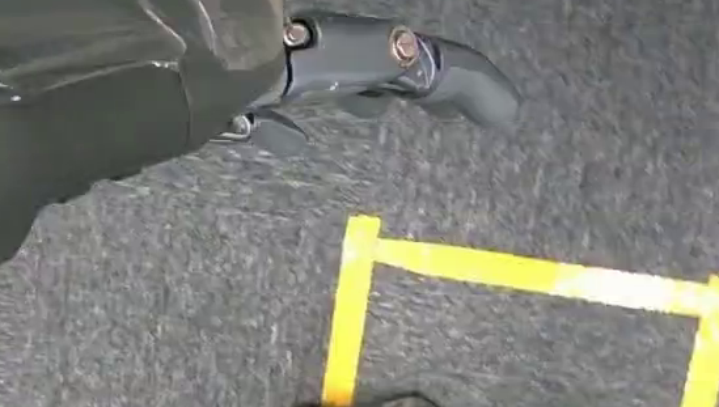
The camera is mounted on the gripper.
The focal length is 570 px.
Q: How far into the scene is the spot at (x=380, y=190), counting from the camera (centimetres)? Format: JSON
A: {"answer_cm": 43.5}
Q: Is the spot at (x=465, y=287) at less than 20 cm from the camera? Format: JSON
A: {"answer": false}
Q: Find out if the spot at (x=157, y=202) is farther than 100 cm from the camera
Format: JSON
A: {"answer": false}
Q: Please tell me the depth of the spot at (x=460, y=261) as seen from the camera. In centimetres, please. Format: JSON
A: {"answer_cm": 42.2}
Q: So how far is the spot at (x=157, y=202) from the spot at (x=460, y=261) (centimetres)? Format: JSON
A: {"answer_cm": 24.2}
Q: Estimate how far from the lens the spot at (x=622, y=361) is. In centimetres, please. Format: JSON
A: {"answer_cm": 39.9}
